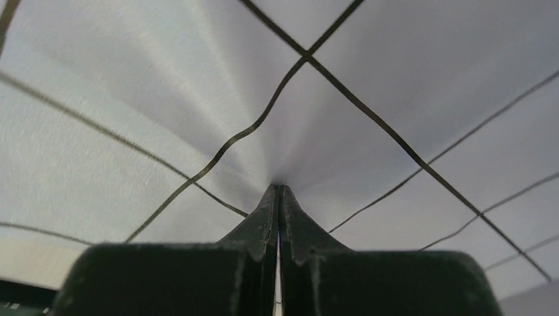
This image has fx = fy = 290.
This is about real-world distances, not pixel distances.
est. distance the point at (23, 28) to the point at (286, 118) = 102 millimeters
viewer distance to the point at (147, 182) = 147 millimeters
the point at (138, 105) depth (from camera) = 121 millimeters
closer: the point at (286, 118) or the point at (13, 235) = The point at (286, 118)
